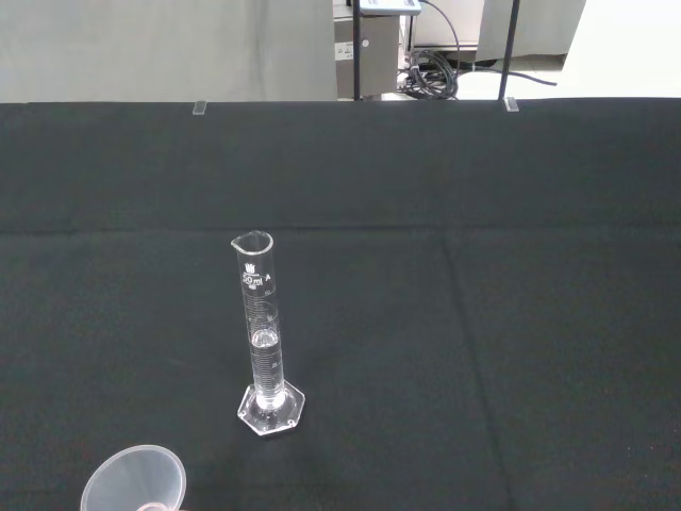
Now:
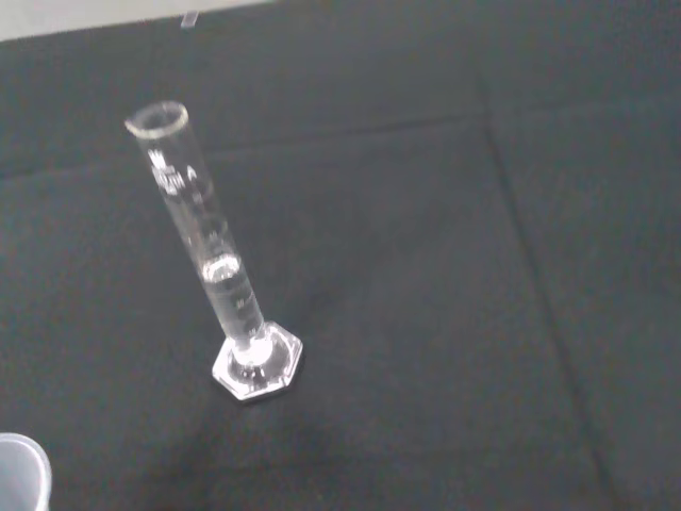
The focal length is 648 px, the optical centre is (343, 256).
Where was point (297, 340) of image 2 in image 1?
[301, 393]
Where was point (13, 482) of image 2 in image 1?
[148, 478]
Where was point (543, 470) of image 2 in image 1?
[472, 497]
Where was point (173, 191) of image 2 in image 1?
[254, 287]
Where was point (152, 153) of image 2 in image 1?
[247, 265]
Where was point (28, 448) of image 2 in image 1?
[166, 455]
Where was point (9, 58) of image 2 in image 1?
[36, 120]
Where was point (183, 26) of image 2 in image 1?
[194, 113]
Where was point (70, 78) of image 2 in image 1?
[97, 149]
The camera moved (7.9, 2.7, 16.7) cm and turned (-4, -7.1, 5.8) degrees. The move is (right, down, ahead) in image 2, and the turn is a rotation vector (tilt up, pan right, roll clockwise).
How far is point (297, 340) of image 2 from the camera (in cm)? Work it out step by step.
Match in image 1: (301, 393)
Lens distortion: small
With the camera's turn undone = (301, 393) rotated by (4, 7.1, -5.8) degrees = (393, 346)
Disparity in x = 393 − 297 = 96 px
Pixels from centre = 393 − 343 = 50 px
Depth = (focal length × move right − pixels from centre × move ahead) / disparity = (648 × 7.9 − 50 × 16.7) / 96 = (5119.2 − 835) / 96 = 4284.2 / 96 = 44.6 cm
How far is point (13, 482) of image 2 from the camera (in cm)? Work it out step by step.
Match in image 1: (148, 478)
Lens distortion: small
With the camera's turn undone = (148, 478) rotated by (4, 7.1, -5.8) degrees = (256, 437)
Disparity in x = 256 − 13 = 243 px
Pixels from centre = 256 − 343 = -87 px
Depth = (focal length × move right − pixels from centre × move ahead) / disparity = (648 × 7.9 − (-87) × 16.7) / 243 = (5119.2 − (-1452.9)) / 243 = 6572.1 / 243 = 27.0 cm
